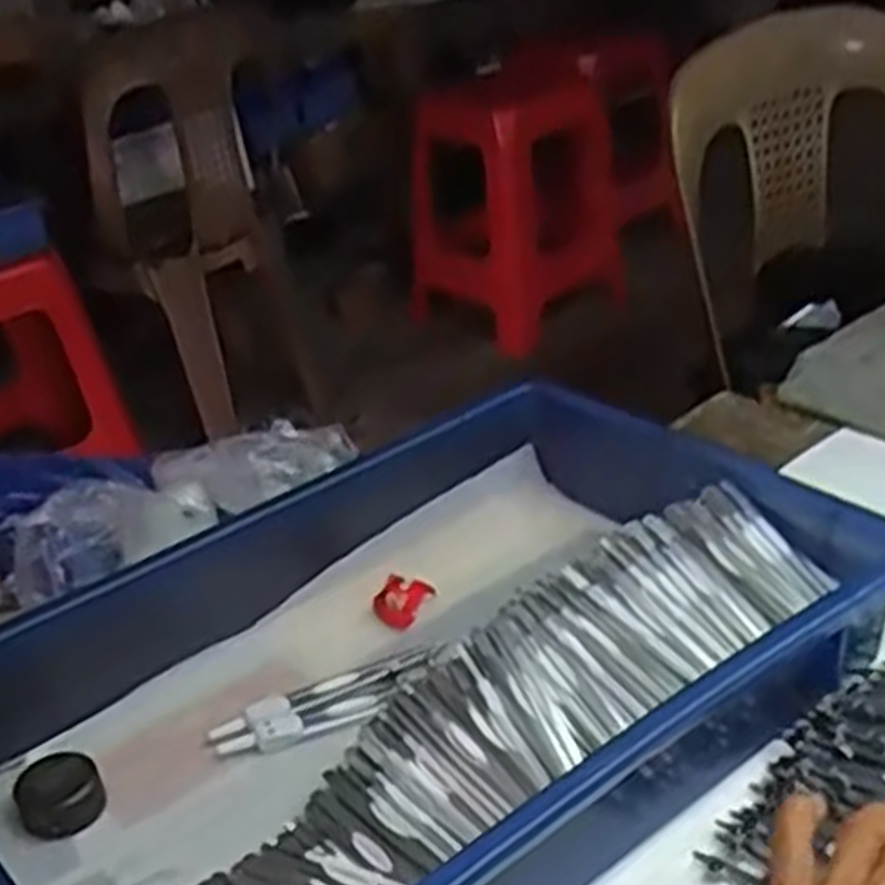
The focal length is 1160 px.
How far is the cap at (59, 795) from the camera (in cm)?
52.9
